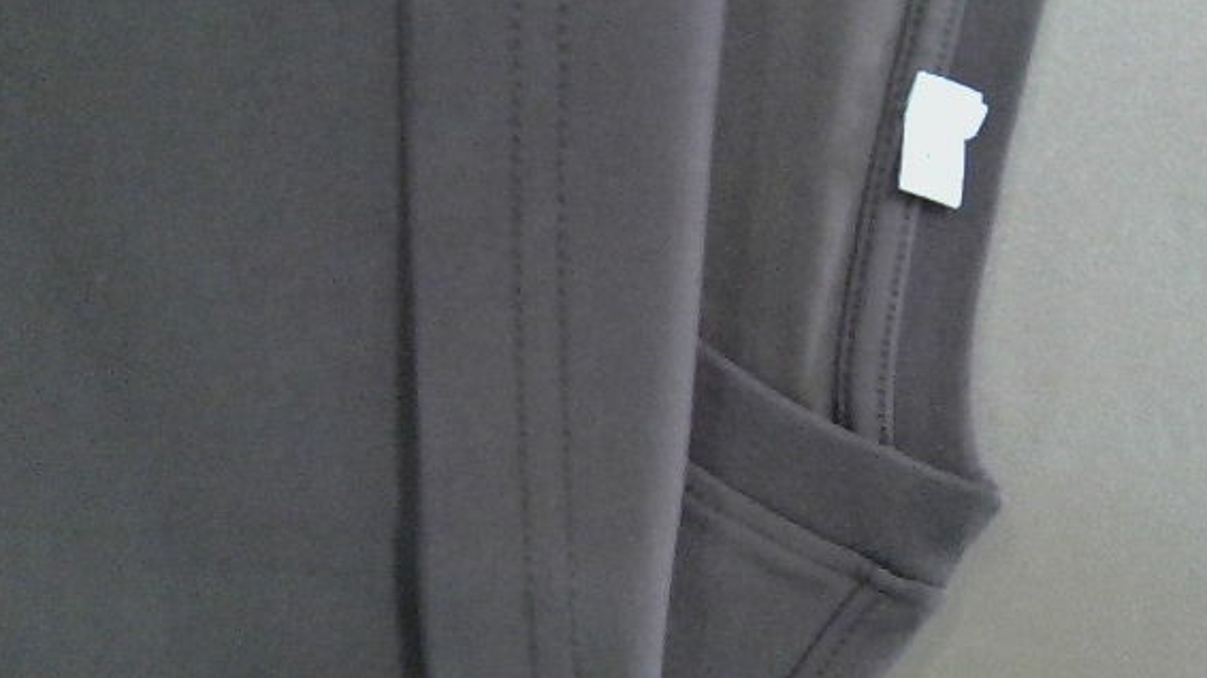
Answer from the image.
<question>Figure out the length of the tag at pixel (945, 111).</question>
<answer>It's 1.9 cm long.</answer>
